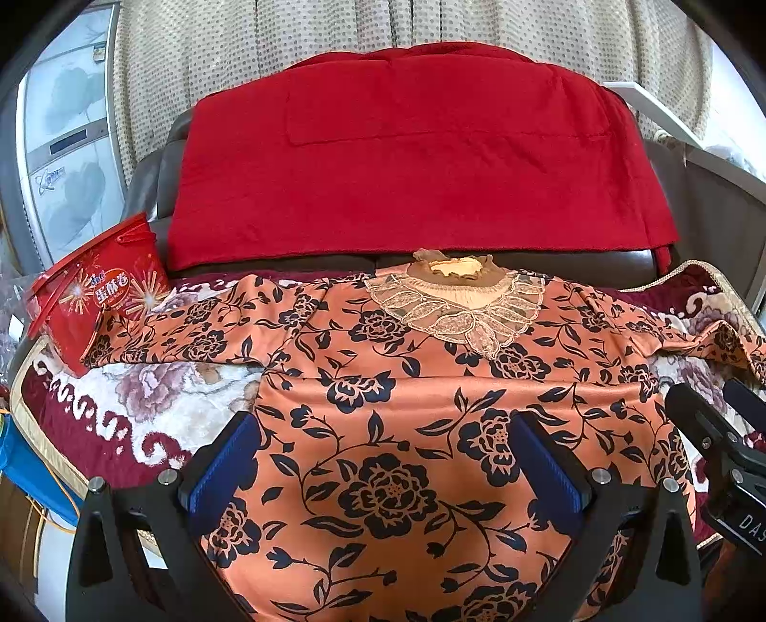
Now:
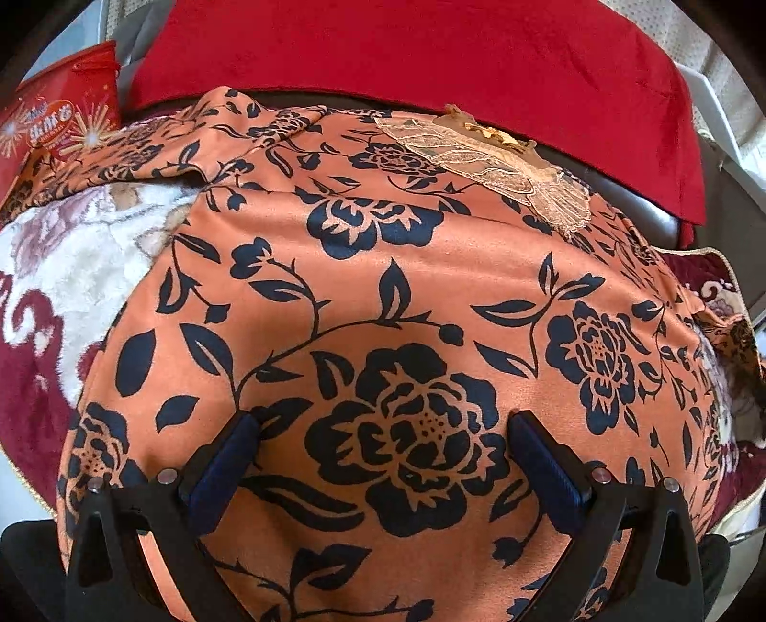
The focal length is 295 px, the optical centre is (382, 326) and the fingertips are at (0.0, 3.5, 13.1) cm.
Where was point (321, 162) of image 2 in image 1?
[331, 339]
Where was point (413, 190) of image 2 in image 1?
[388, 354]
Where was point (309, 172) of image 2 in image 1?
[325, 350]
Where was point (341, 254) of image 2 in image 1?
[347, 411]
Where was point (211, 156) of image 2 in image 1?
[262, 350]
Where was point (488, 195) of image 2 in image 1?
[435, 345]
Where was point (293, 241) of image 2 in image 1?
[322, 406]
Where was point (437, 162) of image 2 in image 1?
[405, 322]
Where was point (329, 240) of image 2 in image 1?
[340, 404]
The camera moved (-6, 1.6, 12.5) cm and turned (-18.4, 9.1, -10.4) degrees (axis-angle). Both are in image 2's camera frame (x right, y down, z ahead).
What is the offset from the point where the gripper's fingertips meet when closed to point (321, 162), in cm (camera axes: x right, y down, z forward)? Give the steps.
Match in image 1: (331, 339)
Lens distortion: too large to triangulate
Depth ≈ 18.9 cm
Right of the camera ≈ -4.5 cm
Down from the camera ≈ -12.0 cm
Offset = (right, down, depth) − fingertips = (-4.5, -12.0, 18.9) − (0.0, 3.5, 13.1) = (-4.5, -15.5, 5.8) cm
Between the fingers? no
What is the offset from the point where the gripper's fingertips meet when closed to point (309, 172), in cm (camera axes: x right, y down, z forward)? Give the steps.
Match in image 1: (325, 350)
Lens distortion: too large to triangulate
Depth ≈ 17.8 cm
Right of the camera ≈ -5.0 cm
Down from the camera ≈ -10.6 cm
Offset = (right, down, depth) − fingertips = (-5.0, -10.6, 17.8) − (0.0, 3.5, 13.1) = (-5.0, -14.1, 4.7) cm
Between the fingers? no
